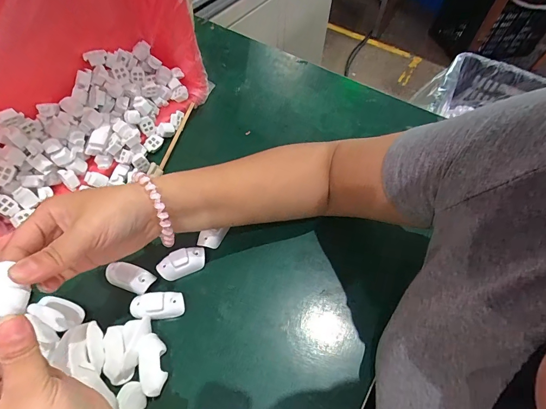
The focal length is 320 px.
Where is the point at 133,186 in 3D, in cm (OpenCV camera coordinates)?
(-11.7, -1.5, 26.6)

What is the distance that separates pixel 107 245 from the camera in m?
0.24

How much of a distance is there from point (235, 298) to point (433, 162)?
0.24 metres

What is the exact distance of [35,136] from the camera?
386mm

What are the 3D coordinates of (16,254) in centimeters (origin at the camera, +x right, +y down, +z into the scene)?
(-18.0, 3.5, 22.4)

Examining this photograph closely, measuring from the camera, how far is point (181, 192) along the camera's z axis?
287mm

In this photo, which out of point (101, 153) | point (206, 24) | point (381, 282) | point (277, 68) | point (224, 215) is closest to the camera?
point (224, 215)

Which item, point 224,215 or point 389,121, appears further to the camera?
point 389,121

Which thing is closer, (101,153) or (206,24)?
(101,153)

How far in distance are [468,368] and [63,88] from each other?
1.652ft

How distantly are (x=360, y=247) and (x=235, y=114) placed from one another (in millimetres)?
283

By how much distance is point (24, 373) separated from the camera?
0.19m

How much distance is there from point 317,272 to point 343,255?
1.41 inches

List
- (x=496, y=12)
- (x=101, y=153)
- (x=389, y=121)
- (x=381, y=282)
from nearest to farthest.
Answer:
(x=381, y=282)
(x=101, y=153)
(x=389, y=121)
(x=496, y=12)

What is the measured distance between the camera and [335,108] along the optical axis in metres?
0.49

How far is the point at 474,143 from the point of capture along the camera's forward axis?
193mm

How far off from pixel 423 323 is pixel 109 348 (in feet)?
0.90

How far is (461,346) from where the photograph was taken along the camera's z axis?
0.673 feet

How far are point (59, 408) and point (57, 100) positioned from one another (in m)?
0.36

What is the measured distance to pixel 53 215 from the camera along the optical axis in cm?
24.0

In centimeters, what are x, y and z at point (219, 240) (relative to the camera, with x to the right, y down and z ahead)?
(-6.2, 4.2, 36.9)

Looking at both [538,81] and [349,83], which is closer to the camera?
[349,83]

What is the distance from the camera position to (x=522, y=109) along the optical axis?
180mm
